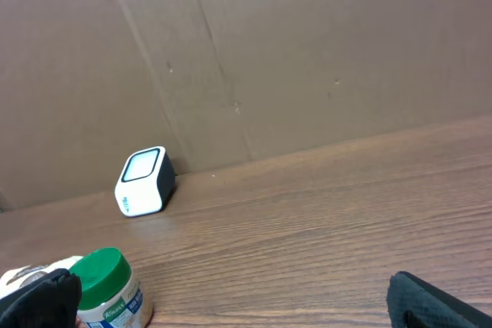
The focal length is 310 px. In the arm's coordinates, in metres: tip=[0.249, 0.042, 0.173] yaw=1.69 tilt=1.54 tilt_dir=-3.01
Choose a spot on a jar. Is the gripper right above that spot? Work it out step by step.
Jar: at (108, 294)
Spot straight below the gripper: below the picture
Error right in the picture ≈ -0.173 m
Error up in the picture ≈ 0.147 m
Picture right, in the arm's axes = (cos(yaw), sin(yaw)) = (cos(1.69), sin(1.69)) = (-0.119, 0.993)
Picture up, in the arm's axes = (-sin(yaw), cos(yaw)) = (-0.993, -0.119)
Move = error right * picture right + error up * picture up = -0.173 * (-0.119, 0.993) + 0.147 * (-0.993, -0.119) = (-0.125, -0.189) m
New position = tip + move = (0.249, 0.042) + (-0.125, -0.189) = (0.124, -0.147) m
Distance to move = sqrt((-0.125)^2 + (-0.189)^2) = 0.227 m
Lined up (within 0.02 m)? 0.227 >= 0.02, so no
